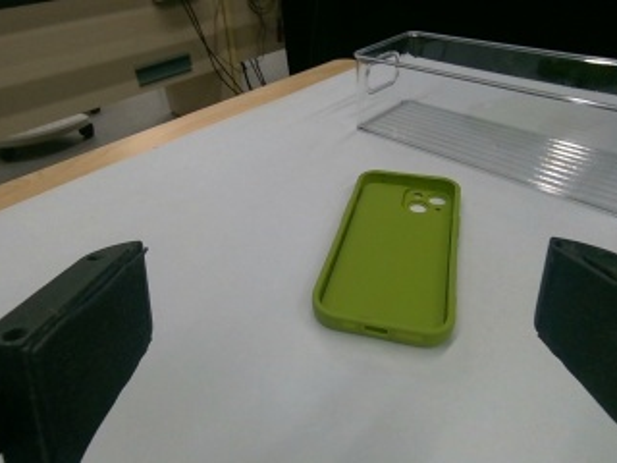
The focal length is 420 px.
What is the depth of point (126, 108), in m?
2.167
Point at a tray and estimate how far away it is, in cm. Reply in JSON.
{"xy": [579, 124], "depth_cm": 29.1}
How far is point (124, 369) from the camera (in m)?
0.081
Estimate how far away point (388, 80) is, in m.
0.367
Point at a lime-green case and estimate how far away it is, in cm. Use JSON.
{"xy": [384, 284], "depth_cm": 24.6}
